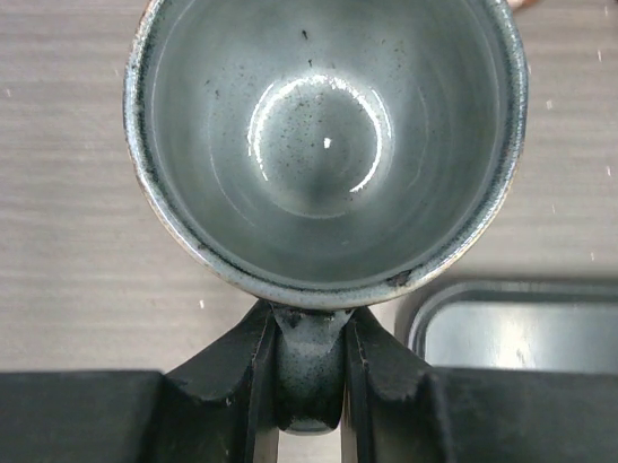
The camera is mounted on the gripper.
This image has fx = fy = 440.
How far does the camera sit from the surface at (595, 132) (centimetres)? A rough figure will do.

27 cm.

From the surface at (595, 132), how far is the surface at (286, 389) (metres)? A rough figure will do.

0.28 m.

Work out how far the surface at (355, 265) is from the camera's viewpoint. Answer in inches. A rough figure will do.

4 in.

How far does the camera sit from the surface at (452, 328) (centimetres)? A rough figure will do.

27 cm.

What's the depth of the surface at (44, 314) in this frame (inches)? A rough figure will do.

11 in.

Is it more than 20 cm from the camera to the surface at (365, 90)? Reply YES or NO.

NO.

